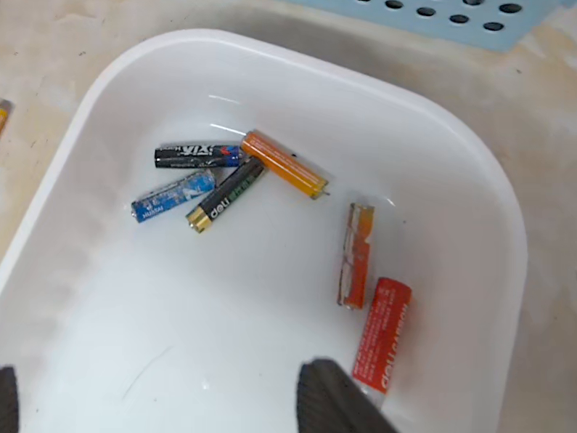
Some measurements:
farther from camera (the point at (297, 285) vs the storage box at pixel (203, 40))	the point at (297, 285)
excess range of the point at (403, 220) relative to the point at (210, 44)	5.4 centimeters
the point at (297, 285) to the storage box at pixel (203, 40) dist	11.3 centimeters
the point at (27, 376) observed depth	21.2 centimeters
the point at (258, 318) depth	23.9 centimeters
Euclidean the point at (210, 44)–the point at (236, 295)	10.9 centimeters
the point at (72, 381) z distance from camera	22.4 centimeters
